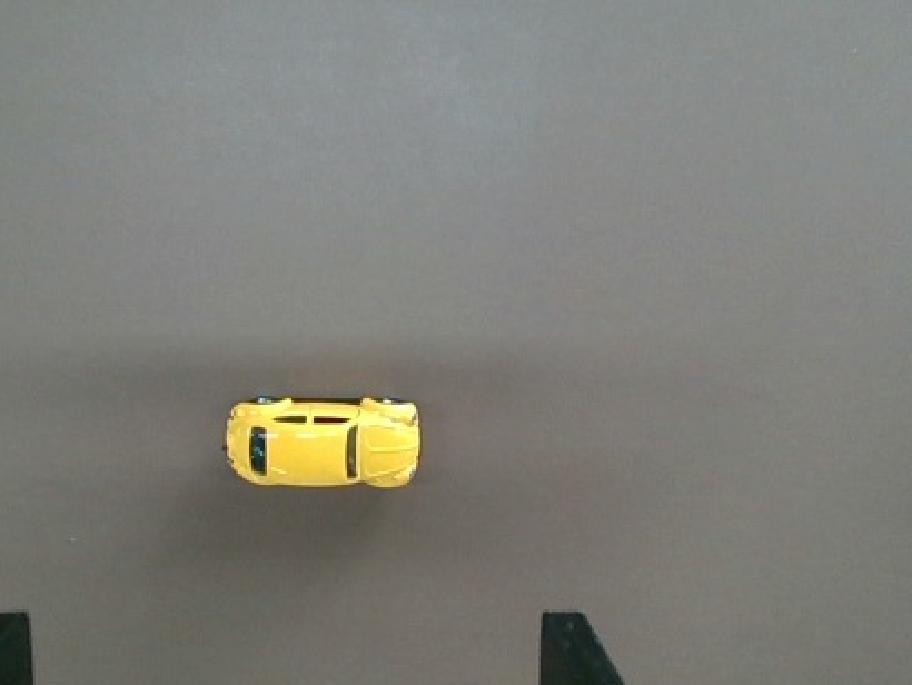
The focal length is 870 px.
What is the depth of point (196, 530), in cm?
49.6
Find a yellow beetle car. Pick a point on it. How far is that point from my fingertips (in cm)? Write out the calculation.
Where the fingertips would meet: pixel (288, 629), depth ≈ 16.4 cm
Yellow beetle car: pixel (283, 439), depth ≈ 45.1 cm
Forward = object depth − fingertip depth = 45.1 − 16.4 = 28.7 cm
Right of the fingertips ≈ -2.1 cm
Down from the fingertips ≈ 0.9 cm
Straight-line distance = √(forward² + right² + down²) = √(28.7² + (-2.1)² + 0.9²) = 28.8 cm
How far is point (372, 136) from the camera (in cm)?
47.0
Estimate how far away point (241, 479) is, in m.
0.493
